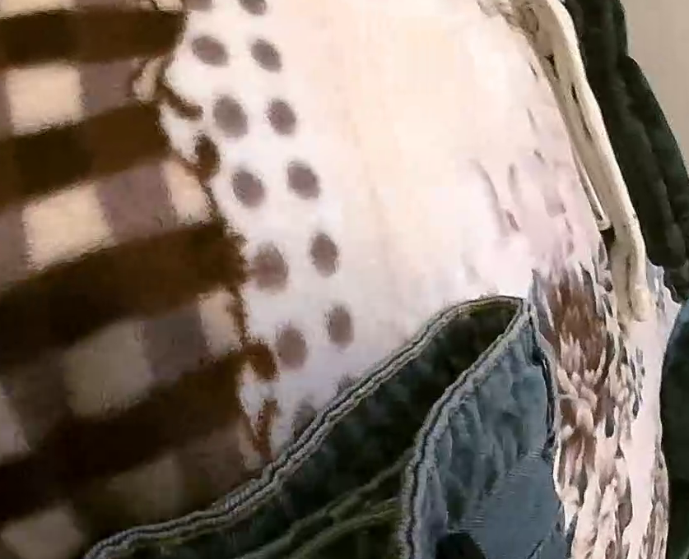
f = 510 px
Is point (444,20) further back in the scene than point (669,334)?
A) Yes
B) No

B) No

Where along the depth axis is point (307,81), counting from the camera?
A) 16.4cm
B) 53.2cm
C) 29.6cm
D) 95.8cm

A) 16.4cm

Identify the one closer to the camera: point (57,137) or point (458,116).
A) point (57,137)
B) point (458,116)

A) point (57,137)

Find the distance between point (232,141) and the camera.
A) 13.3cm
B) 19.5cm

A) 13.3cm

